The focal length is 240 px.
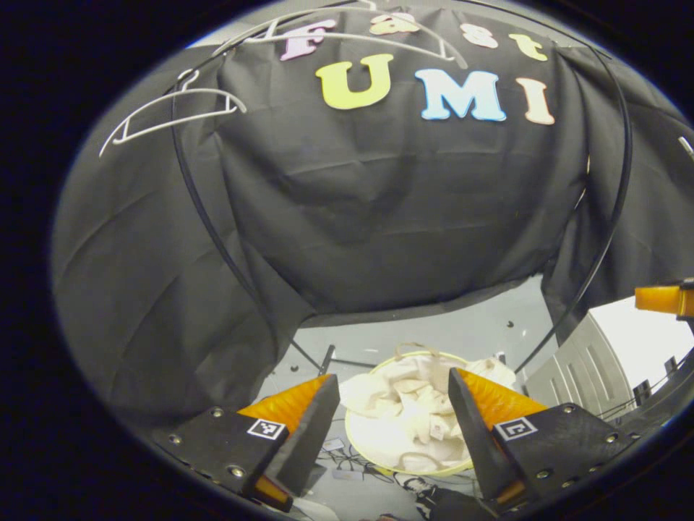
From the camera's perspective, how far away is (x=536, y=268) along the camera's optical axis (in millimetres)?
1087

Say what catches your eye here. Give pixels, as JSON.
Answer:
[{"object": "round yellow-rimmed laundry hamper", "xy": [364, 450]}]

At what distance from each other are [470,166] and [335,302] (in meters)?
1.029

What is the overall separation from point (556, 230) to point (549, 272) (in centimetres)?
32.9

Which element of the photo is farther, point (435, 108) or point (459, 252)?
point (459, 252)

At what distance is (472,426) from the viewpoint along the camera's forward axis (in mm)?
75

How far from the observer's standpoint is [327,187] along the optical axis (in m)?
0.905

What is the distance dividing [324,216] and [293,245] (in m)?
0.228

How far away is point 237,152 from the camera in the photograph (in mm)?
861

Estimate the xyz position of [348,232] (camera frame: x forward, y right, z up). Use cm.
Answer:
(100.6, 0.3, 13.8)

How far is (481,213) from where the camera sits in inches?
34.98

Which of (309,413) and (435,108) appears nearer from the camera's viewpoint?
(309,413)

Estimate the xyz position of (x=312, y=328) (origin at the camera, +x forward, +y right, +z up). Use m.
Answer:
(1.260, -0.207, -0.431)

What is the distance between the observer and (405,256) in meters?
1.043

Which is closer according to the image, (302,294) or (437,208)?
(437,208)

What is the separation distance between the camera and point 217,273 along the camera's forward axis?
2.933ft

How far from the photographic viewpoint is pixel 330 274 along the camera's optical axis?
3.784ft

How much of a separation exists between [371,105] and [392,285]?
0.956 m
